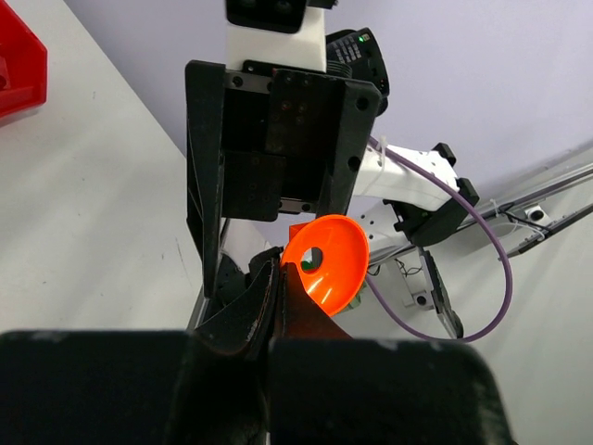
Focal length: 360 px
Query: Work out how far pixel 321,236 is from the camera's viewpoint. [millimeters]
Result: Roughly 155 mm.
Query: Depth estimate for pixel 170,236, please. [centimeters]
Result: Roughly 60.6 cm.
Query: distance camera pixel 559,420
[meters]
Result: Roughly 1.256 m.
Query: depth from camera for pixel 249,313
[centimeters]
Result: Roughly 8.9 cm.
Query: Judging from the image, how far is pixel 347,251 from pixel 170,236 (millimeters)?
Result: Roughly 499 mm.
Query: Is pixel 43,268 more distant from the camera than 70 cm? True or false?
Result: False.
